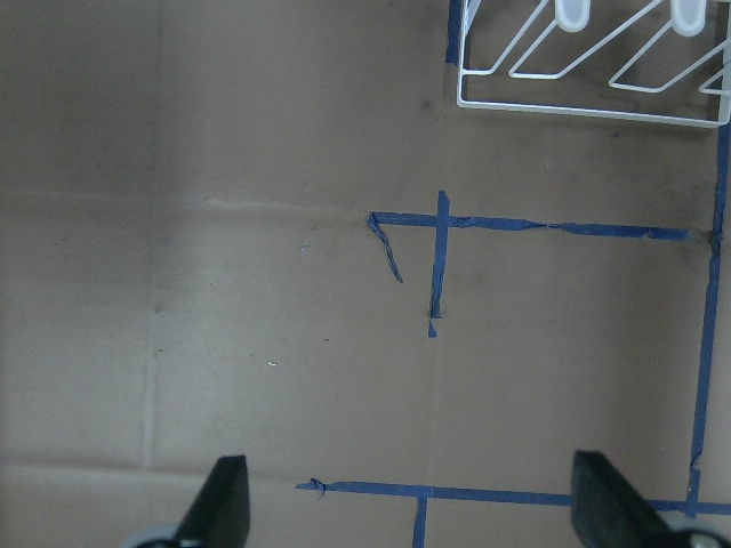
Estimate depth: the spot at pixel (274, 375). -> The spot at pixel (274, 375) sits about 0.469 metres away.
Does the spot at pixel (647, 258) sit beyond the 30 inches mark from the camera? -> no
